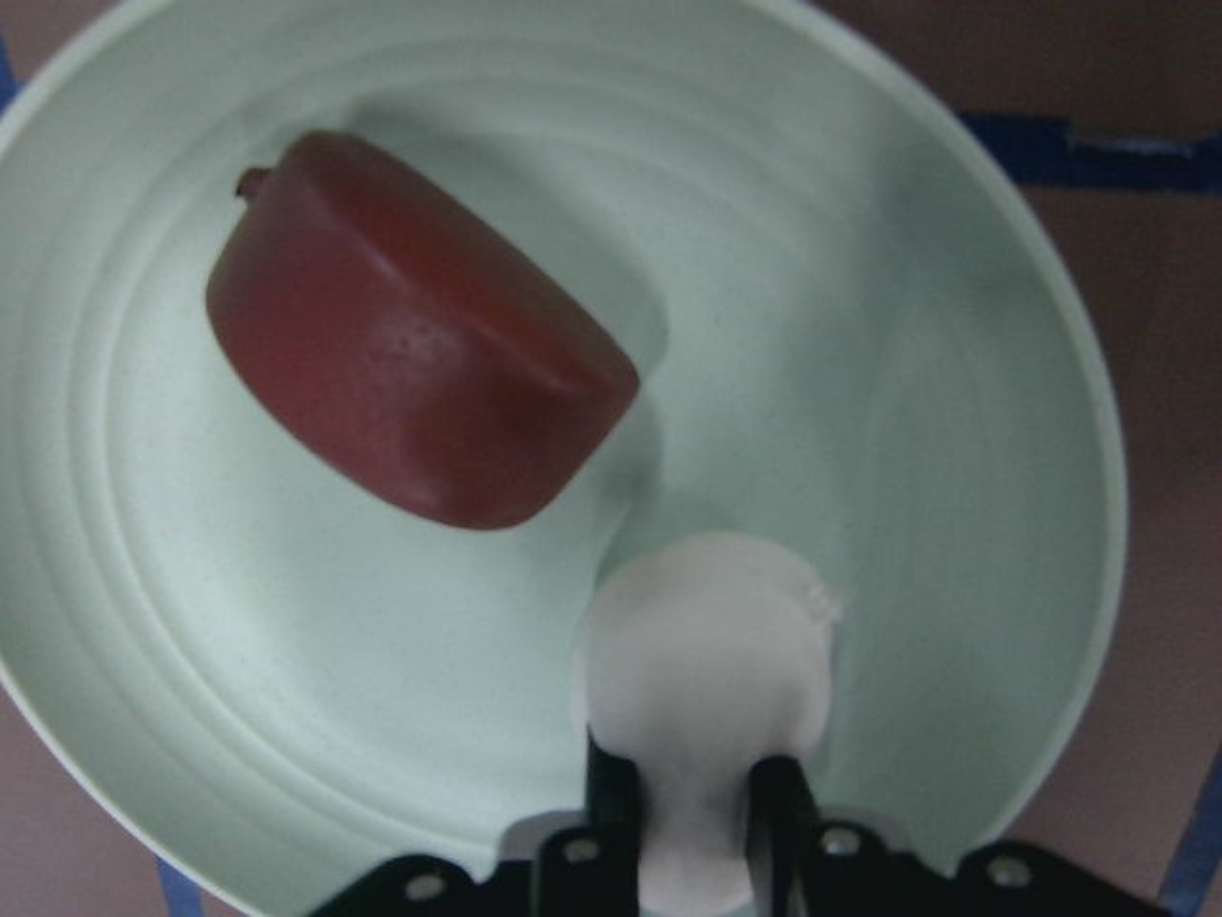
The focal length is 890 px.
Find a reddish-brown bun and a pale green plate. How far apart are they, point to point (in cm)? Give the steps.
Reddish-brown bun: pixel (413, 365), depth ~ 11.6 cm
Pale green plate: pixel (955, 381), depth ~ 13.9 cm
Gap across the image ~ 8.0 cm
Depth gap = 13.9 - 11.6 = 2.3 cm
Distance = sqrt(gap across the image**2 + depth gap**2) = sqrt(8.0**2 + 2.3**2) = 8.3 cm
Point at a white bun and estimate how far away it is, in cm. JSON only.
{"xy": [705, 669], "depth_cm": 13.9}
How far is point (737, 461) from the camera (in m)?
0.157
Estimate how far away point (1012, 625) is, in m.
0.149
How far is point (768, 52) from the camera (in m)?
0.113
